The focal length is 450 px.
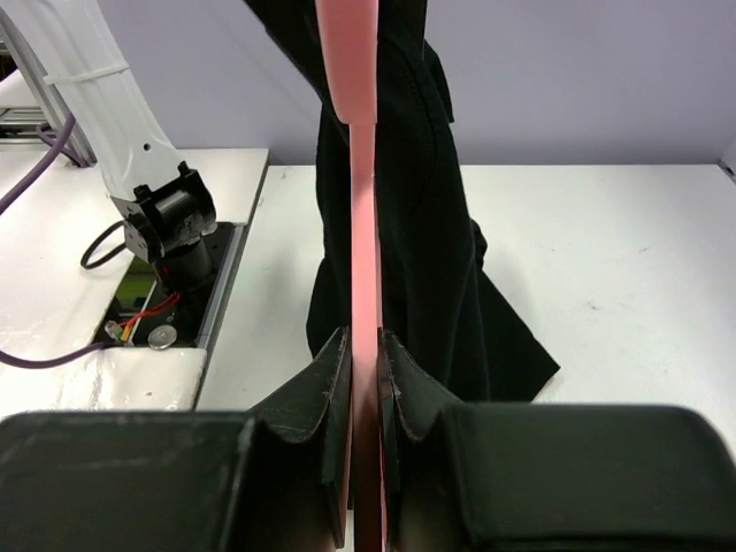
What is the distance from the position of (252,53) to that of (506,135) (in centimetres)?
39.6

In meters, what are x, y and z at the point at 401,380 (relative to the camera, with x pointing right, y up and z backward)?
(0.008, -0.023, -0.097)

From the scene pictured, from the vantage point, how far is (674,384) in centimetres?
43.5

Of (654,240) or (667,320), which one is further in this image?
(654,240)

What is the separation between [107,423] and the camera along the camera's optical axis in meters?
0.033

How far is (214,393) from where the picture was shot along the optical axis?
0.434 m

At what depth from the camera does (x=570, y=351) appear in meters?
0.465

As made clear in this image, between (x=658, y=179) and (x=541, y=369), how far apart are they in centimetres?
42.4

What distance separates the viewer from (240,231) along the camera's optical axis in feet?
1.967

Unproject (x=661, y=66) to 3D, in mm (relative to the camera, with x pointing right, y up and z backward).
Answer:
(415, 290, -624)

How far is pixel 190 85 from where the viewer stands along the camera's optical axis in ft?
2.145

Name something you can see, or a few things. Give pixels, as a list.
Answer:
- pink hanger [362, 230]

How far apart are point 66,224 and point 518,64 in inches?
26.04

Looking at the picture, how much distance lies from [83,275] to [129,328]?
5.59 inches

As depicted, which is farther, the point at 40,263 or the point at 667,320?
the point at 40,263

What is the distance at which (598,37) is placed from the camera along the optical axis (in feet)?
1.960

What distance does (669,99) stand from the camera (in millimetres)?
659

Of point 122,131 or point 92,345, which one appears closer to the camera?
point 122,131
